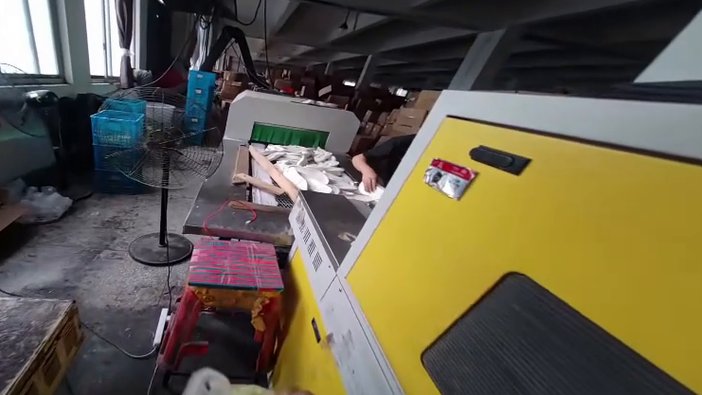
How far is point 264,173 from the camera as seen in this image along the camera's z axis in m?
2.037

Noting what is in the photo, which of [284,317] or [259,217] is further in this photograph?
[259,217]

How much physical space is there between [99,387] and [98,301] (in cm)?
55.9

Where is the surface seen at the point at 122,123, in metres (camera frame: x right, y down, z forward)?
(-1.961, -0.878, 2.157)

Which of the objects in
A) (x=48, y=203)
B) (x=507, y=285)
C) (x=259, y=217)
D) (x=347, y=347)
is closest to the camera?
(x=507, y=285)

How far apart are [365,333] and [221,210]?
3.029 feet

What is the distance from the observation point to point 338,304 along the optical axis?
2.545ft

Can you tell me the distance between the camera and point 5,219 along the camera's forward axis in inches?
54.11

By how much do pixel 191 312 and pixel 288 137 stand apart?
256.9 cm

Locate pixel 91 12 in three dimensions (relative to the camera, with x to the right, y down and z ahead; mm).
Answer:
(-2436, -2407, 2253)

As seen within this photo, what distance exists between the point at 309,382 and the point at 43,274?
1.720 metres

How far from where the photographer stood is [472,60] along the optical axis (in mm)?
6653

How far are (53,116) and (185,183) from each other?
1439 mm

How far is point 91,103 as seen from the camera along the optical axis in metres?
2.426

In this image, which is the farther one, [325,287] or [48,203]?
[48,203]

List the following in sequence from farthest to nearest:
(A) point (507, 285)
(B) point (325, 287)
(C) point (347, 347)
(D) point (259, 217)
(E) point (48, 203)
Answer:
(E) point (48, 203), (D) point (259, 217), (B) point (325, 287), (C) point (347, 347), (A) point (507, 285)

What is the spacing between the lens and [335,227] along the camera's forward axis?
105.2 centimetres

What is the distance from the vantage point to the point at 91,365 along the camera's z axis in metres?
1.001

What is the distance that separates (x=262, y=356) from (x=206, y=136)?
461.0 cm

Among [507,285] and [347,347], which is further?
[347,347]

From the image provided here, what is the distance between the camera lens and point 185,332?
2.958 ft

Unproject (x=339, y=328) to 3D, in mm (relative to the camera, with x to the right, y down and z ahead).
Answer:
(-33, 419, 751)

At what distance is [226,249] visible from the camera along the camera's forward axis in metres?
1.063
